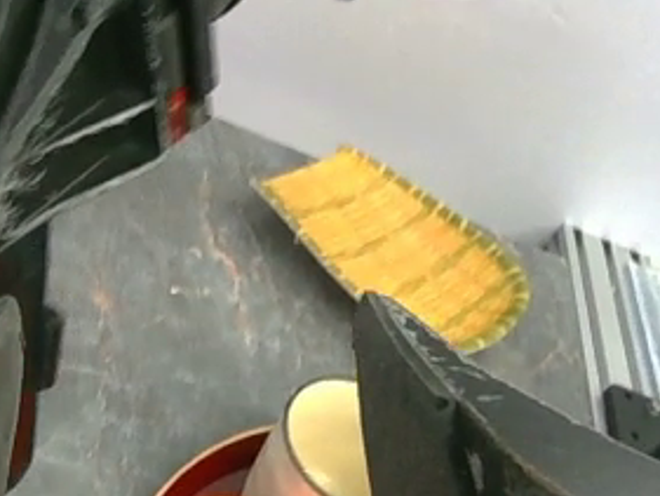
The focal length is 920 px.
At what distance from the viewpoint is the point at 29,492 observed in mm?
484

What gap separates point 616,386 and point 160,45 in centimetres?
56.3

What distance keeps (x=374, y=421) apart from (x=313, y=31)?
2.339 ft

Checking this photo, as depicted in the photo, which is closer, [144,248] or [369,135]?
[144,248]

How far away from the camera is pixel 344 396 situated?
1.675 feet

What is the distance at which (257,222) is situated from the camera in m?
0.73

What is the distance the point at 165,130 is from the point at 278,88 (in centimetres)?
54.9

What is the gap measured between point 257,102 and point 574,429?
2.575ft

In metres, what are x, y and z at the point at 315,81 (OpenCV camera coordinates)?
(-0.014, -0.153, 0.842)

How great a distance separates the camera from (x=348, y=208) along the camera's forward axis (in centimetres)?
76.6

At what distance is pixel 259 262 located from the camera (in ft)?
2.29

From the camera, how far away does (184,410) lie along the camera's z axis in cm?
56.9

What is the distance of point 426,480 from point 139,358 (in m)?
0.50

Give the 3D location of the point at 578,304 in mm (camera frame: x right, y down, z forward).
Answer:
(210, 47, 830)

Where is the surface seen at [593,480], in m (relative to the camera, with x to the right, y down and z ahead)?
(0.022, 0.019, 0.081)

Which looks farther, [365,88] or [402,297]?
[365,88]

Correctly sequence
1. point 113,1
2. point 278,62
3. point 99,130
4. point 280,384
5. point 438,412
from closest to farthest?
point 438,412, point 113,1, point 99,130, point 280,384, point 278,62

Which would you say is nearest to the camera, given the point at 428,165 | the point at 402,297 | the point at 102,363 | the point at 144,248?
the point at 102,363

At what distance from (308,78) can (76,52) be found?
580 millimetres

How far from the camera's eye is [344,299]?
709 mm

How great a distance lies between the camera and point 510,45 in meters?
0.81

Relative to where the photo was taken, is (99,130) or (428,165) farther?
(428,165)

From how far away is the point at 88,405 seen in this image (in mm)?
539
